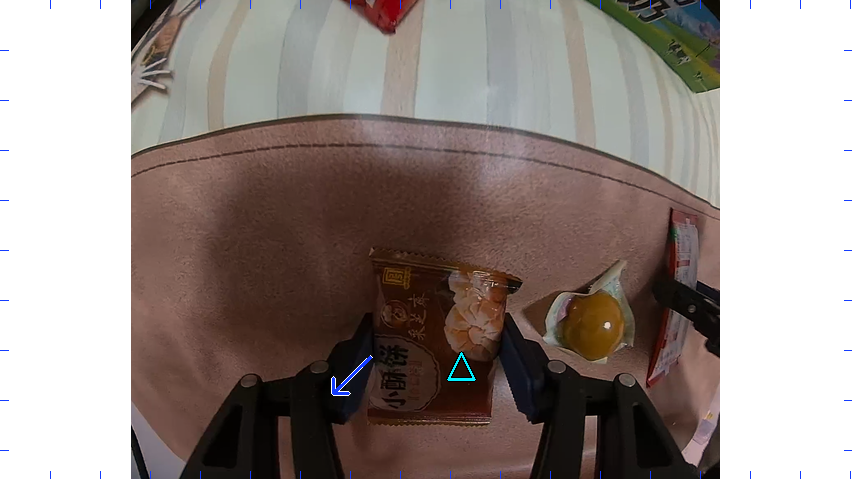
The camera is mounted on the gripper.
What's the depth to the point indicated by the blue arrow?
6.5 cm
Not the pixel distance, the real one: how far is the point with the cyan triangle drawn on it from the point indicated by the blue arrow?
5.4 cm
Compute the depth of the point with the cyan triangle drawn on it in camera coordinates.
9.5 cm
